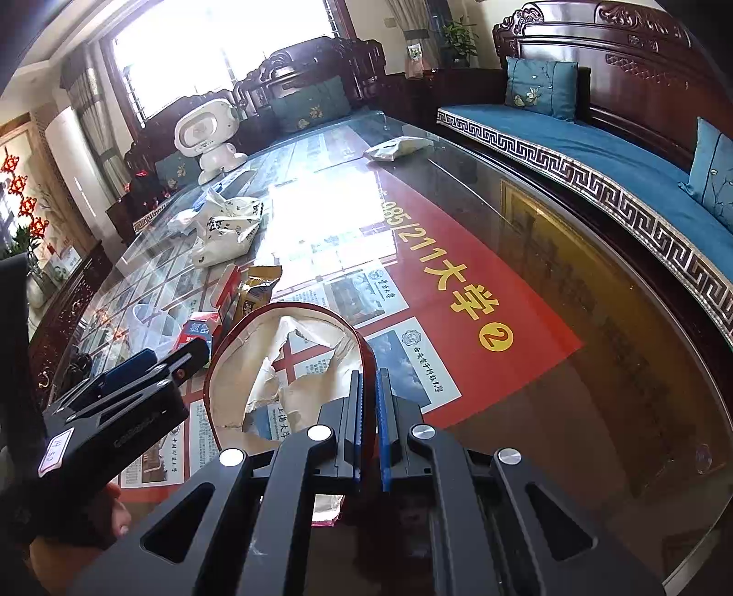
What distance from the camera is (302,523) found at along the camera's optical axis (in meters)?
0.05

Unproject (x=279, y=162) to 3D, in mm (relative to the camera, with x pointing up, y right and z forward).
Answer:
(414, -244, 701)

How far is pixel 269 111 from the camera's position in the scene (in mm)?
1577

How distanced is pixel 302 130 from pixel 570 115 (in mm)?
1644

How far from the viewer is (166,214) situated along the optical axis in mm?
786

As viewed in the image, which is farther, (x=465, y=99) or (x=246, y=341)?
(x=465, y=99)

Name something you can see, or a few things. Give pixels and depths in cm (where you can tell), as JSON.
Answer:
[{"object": "round torn paper lid", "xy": [293, 362], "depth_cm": 20.8}, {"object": "glass-topped counter", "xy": [573, 367]}]

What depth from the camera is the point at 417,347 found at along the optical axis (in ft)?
0.63

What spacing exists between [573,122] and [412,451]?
4.773ft

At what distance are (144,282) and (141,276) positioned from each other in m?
0.05

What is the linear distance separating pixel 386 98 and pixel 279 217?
1393 millimetres

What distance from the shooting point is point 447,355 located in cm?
18.1

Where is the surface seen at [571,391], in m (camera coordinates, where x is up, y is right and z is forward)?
(-0.053, 0.131, 0.137)

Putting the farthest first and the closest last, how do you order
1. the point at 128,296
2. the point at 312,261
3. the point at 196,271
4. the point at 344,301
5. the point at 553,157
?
the point at 553,157
the point at 128,296
the point at 196,271
the point at 312,261
the point at 344,301

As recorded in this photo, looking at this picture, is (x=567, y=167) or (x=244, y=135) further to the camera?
(x=244, y=135)

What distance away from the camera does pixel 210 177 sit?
88.0 centimetres

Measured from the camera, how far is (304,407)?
0.14 metres

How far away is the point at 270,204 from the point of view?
0.46 metres
